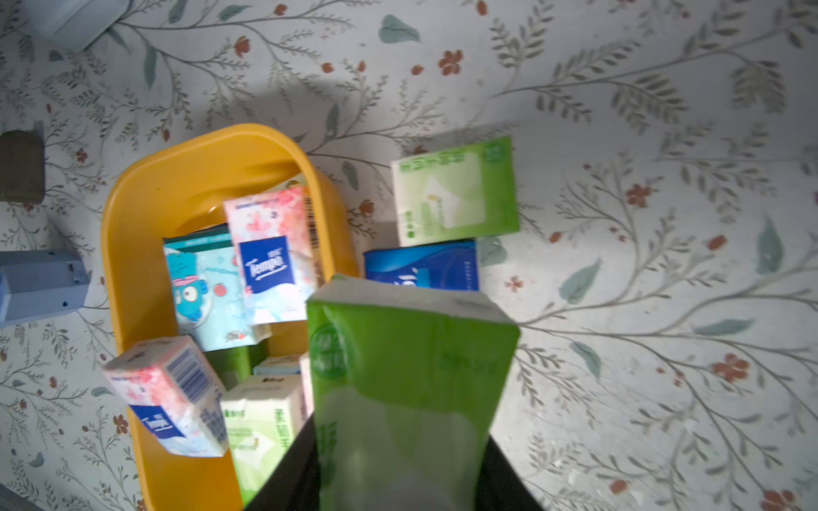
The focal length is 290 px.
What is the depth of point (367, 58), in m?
0.21
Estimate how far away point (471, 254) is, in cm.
17.5
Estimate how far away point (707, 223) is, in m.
0.17
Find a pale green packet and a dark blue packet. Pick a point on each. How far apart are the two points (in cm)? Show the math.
Pale green packet: at (456, 190), depth ≈ 17.3 cm
Dark blue packet: at (420, 265), depth ≈ 18.1 cm
Gap across the image ≈ 4.8 cm
Depth gap = 18.1 − 17.3 = 0.8 cm
Total distance = √(gap across the image² + depth gap²) = √(4.8² + 0.8²) = 4.9 cm
